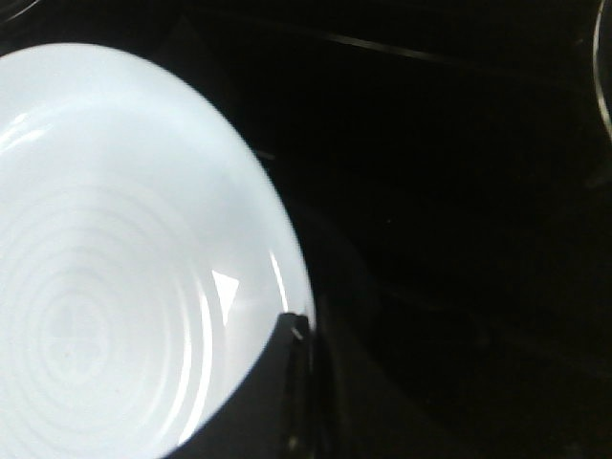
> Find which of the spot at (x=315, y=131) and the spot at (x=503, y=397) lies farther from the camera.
The spot at (x=315, y=131)
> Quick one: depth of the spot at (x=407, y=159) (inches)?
About 7.5 inches
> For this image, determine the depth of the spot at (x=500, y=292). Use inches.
About 6.7 inches
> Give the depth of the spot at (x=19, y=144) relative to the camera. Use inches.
About 5.8 inches
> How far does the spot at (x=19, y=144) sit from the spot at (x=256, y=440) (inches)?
About 5.0 inches
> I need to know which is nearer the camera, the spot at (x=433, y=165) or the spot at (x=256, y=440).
The spot at (x=256, y=440)
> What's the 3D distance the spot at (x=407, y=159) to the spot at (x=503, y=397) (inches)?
About 3.7 inches
